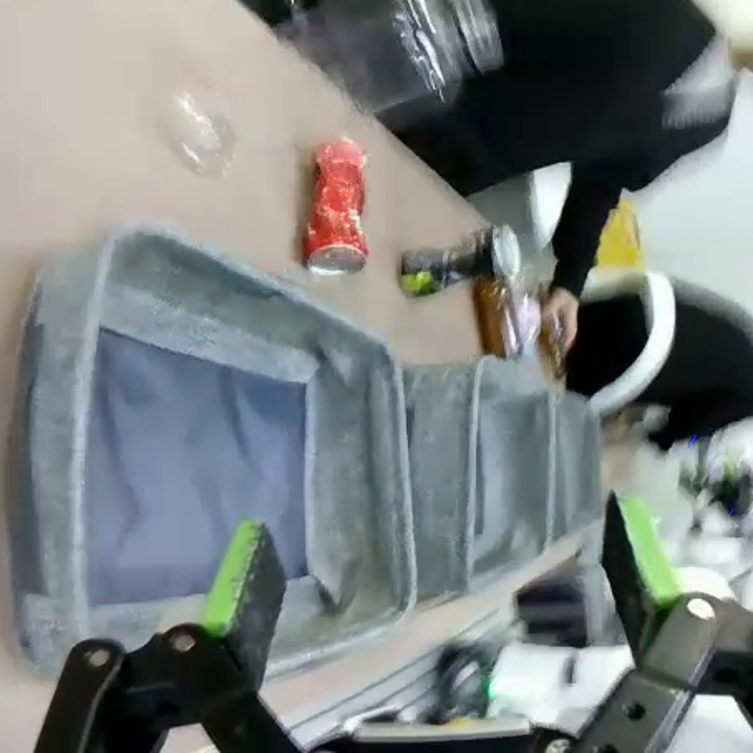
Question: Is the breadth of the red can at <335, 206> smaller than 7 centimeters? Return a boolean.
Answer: true

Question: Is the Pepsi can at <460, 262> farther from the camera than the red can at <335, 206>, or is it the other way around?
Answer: the Pepsi can

